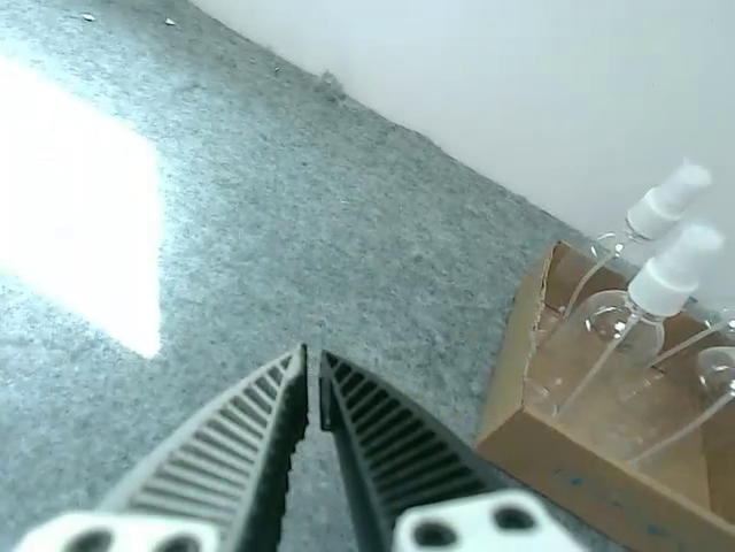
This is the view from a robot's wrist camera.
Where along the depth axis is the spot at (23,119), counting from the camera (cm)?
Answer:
Its depth is about 33.6 centimetres.
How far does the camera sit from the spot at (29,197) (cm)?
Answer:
Looks like 29.7 centimetres.
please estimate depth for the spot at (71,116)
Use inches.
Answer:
Approximately 13.7 inches.
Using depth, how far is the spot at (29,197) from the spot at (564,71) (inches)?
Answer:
It comes to 15.9 inches.
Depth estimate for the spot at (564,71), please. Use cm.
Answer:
Looks like 43.5 centimetres.
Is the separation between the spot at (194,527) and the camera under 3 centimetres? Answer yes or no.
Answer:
No.
